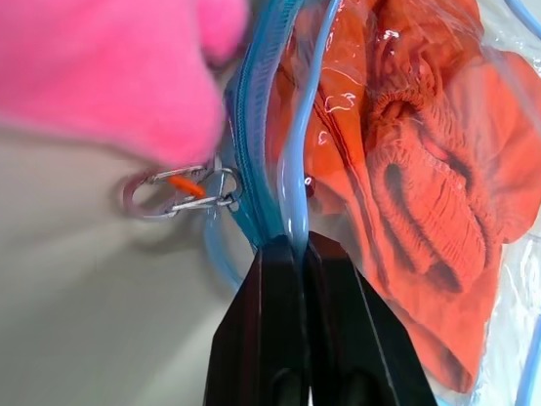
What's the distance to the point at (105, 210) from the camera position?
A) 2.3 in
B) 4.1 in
B

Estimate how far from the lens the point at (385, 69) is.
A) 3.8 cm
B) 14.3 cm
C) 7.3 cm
B

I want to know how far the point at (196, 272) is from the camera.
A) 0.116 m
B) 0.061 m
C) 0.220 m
A

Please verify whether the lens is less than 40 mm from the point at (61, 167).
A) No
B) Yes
A

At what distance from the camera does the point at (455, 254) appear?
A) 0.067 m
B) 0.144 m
B

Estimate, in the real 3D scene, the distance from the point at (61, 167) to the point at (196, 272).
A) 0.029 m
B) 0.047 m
B

